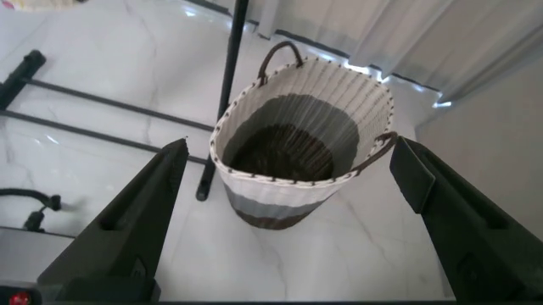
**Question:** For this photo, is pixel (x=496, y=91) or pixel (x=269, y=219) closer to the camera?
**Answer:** pixel (x=269, y=219)

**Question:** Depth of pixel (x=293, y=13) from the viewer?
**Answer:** 134.0 centimetres

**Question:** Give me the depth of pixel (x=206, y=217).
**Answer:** 91.0 centimetres

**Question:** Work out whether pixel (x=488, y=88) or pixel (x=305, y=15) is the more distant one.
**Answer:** pixel (x=305, y=15)

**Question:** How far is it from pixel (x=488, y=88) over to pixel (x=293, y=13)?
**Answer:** 90.3 centimetres

